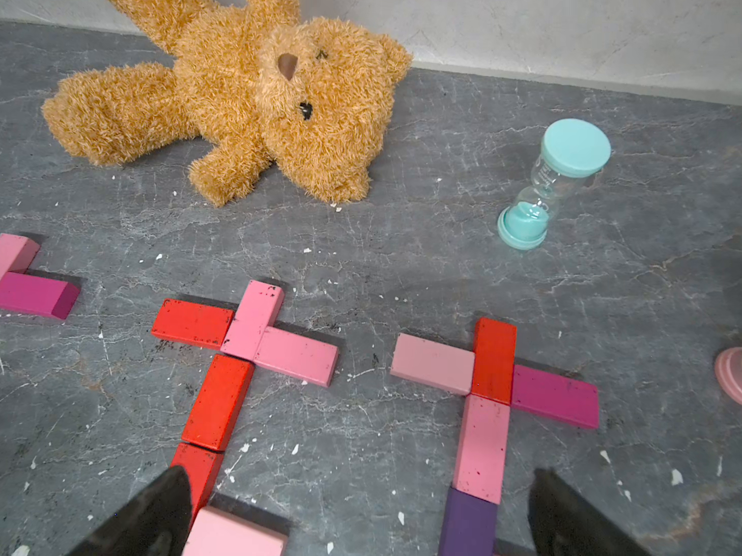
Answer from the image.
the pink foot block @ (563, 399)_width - 3 cm
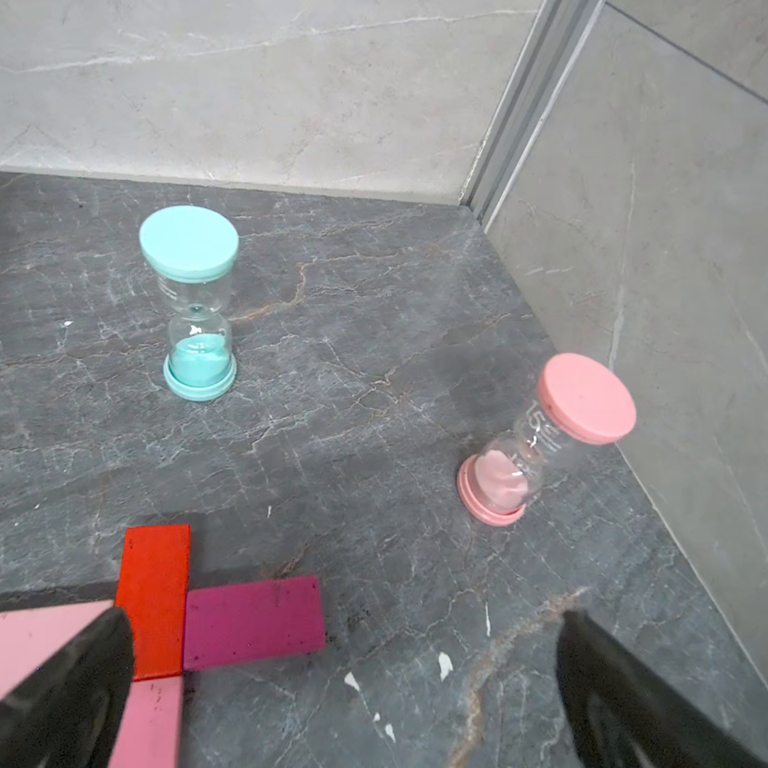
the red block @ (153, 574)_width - 3 cm
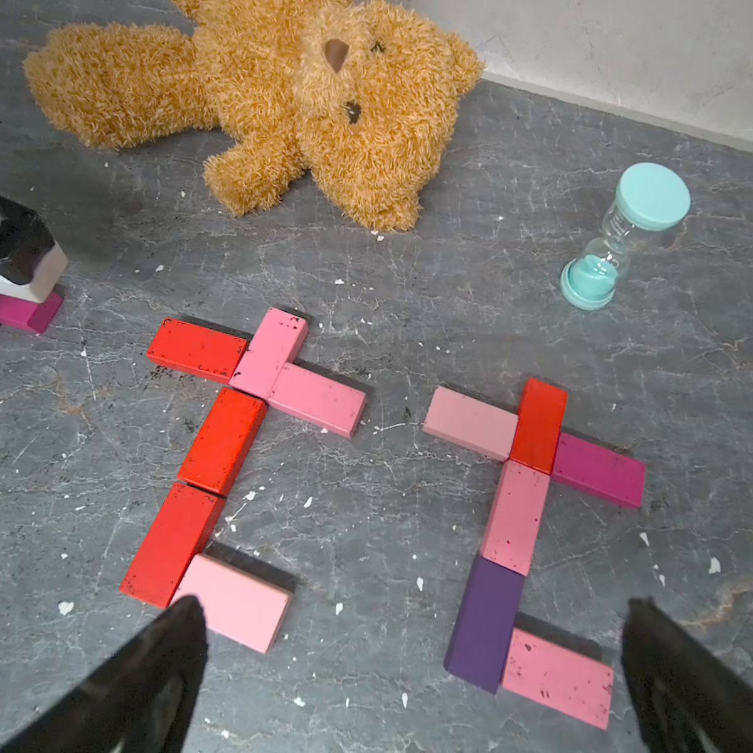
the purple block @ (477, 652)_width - 3 cm
